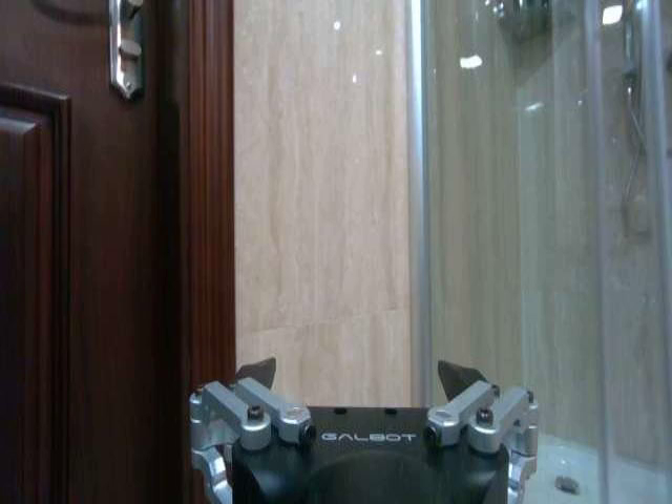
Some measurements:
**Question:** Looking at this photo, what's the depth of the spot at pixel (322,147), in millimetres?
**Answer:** roughly 682 millimetres

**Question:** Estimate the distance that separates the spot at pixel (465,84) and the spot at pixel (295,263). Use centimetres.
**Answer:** roughly 53.0 centimetres

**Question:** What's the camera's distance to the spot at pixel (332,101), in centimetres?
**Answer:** roughly 70.0 centimetres

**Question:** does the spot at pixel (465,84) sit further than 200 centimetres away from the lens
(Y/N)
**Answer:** N

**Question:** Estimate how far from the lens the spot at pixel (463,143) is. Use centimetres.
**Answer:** roughly 81.8 centimetres

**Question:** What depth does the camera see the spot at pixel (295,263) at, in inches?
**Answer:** roughly 24.9 inches

